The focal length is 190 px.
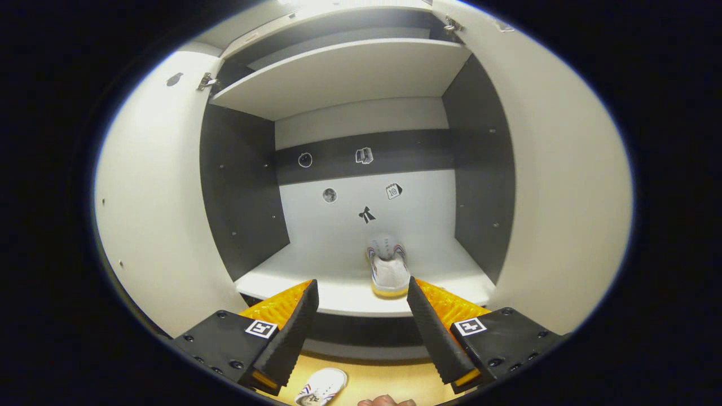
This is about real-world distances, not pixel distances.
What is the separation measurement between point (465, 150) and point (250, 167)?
1.627ft

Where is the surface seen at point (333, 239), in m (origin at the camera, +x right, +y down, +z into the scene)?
(-0.082, 0.105, 0.505)

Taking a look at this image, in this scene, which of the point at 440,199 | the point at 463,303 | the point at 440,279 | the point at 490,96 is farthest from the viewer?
the point at 440,199

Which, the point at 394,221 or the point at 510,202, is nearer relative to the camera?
the point at 510,202

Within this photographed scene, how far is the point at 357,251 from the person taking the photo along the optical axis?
44.1cm

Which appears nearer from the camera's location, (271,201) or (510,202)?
(510,202)

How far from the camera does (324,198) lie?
1.587 feet

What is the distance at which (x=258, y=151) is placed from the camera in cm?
39.6

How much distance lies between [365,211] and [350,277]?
0.704 feet

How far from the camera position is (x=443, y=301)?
0.096 m

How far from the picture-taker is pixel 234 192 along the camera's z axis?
1.037 ft

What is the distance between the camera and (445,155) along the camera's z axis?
0.410m

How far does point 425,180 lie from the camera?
0.434 metres

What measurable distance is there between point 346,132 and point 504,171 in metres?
0.384

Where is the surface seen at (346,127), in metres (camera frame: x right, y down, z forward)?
(-0.043, -0.240, 0.435)

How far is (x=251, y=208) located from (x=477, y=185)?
19.37 inches

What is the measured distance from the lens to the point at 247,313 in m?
0.076

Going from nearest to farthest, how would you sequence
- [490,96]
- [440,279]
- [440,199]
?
1. [490,96]
2. [440,279]
3. [440,199]

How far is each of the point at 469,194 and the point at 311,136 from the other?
0.432m

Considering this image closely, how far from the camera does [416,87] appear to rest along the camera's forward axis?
327 mm

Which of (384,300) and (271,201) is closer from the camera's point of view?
(384,300)

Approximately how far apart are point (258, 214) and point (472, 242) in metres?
0.499

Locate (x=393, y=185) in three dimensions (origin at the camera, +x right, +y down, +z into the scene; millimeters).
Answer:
(80, -62, 450)
